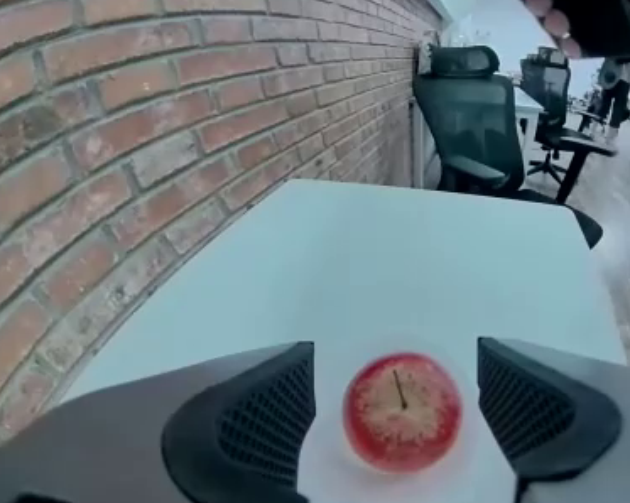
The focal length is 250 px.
I'm wondering how far the surface at 472,80 is from the surface at 220,247.
Answer: roughly 43.4 inches
Work out how far the surface at 472,80 is from the camera's viewpoint.
Answer: roughly 30.4 inches
From the surface at 546,167, how far is the surface at 399,34?
Answer: roughly 65.3 inches
how far away is the surface at 404,363 from the camera in this shot
Answer: roughly 6.0 inches
Please report the distance between the lens and the surface at 586,329.
Answer: roughly 6.3 inches
Is the surface at 220,247 nearer the camera than the surface at 399,34 is? True or false?
Answer: true
What's the depth of the surface at 282,417 in this frame?
Answer: roughly 3.1 inches
